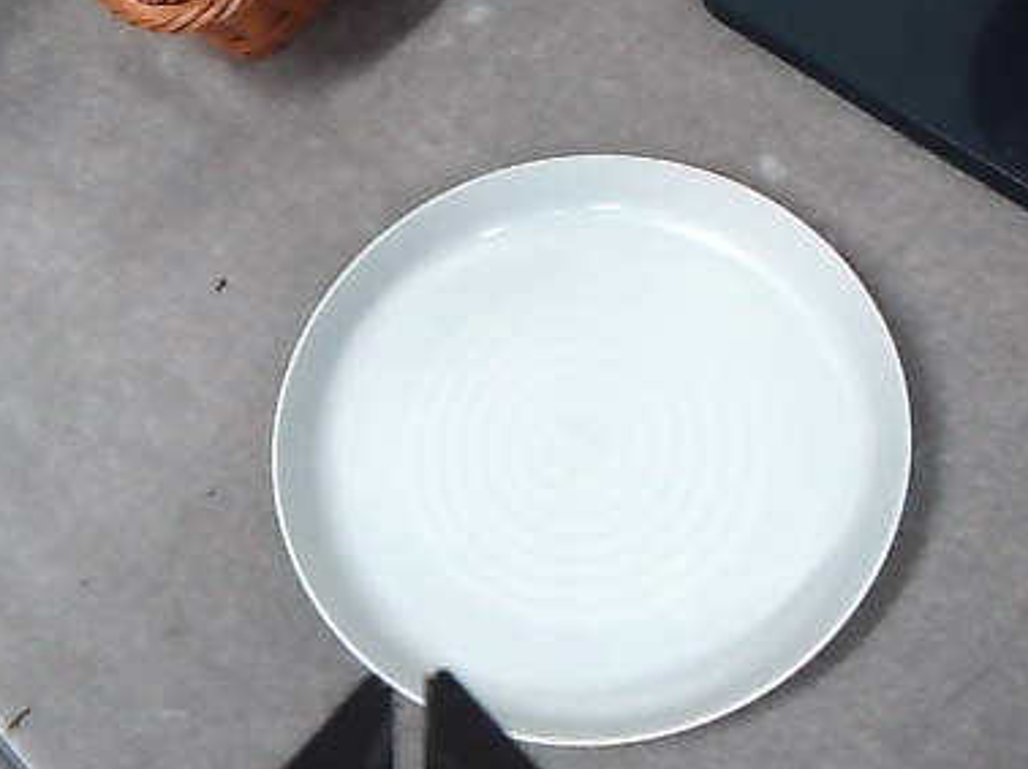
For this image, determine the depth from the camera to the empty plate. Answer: Approx. 37.2 centimetres
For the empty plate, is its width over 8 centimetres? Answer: Yes
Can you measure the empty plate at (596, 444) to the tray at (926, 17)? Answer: Approx. 17.9 centimetres
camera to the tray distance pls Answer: Approx. 40.0 centimetres
